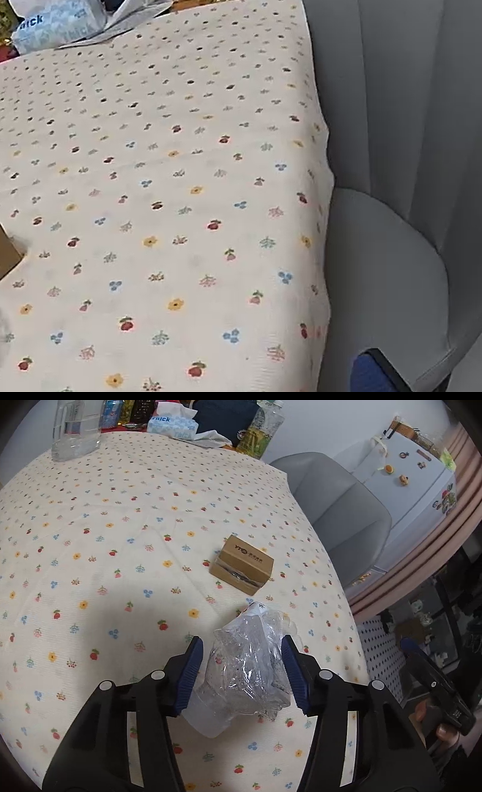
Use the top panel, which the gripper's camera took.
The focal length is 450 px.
What distance separates the spot at (369, 101) from the camera? Answer in mm. Number only.
617
what's the real distance the spot at (389, 305) to the chair at (449, 75)
Answer in mm. Number only.
283
Has the chair at (449, 75) got more than 200 millimeters of space between it and the camera?
yes
How distant is the spot at (369, 101) from the spot at (204, 327)? Answer in mm. Number only.
504
Which lies at a shorter distance from the camera: the spot at (389, 305) or the spot at (207, 153)?
spot at (207, 153)
Work out whether the spot at (320, 145) or the spot at (72, 34) is the more distant one.
spot at (72, 34)
